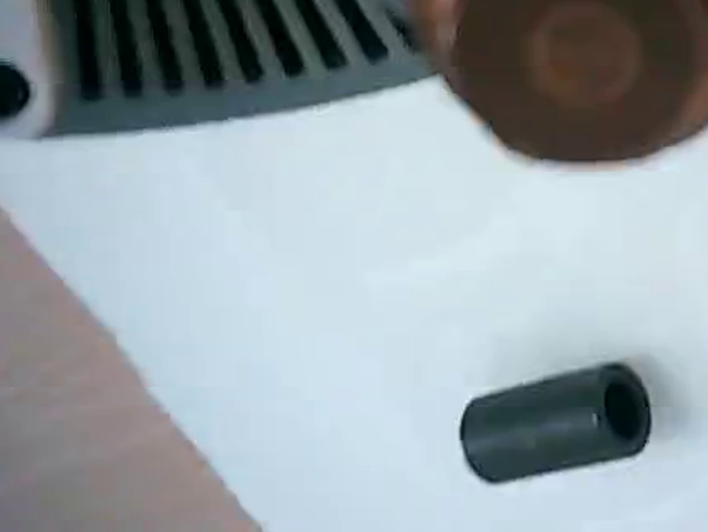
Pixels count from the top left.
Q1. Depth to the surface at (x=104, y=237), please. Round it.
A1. Around 22 centimeters.

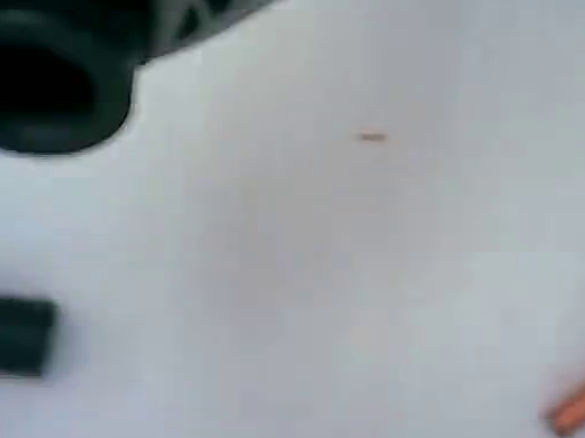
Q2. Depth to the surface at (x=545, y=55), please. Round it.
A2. Around 28 centimeters.

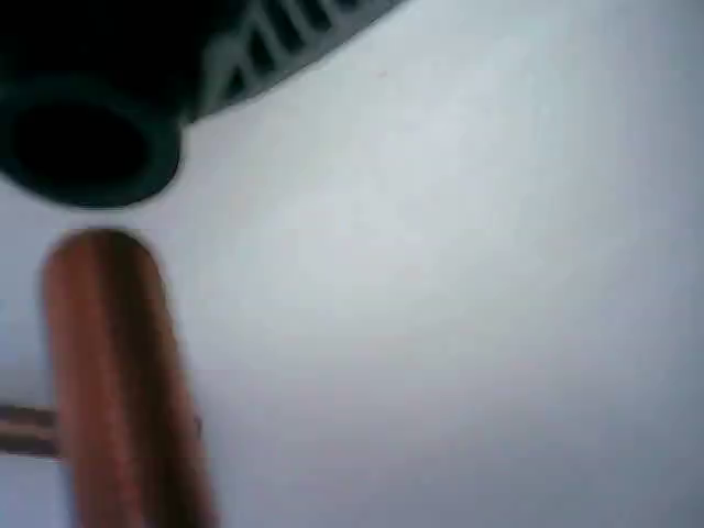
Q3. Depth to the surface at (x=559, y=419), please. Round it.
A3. Around 21 centimeters.

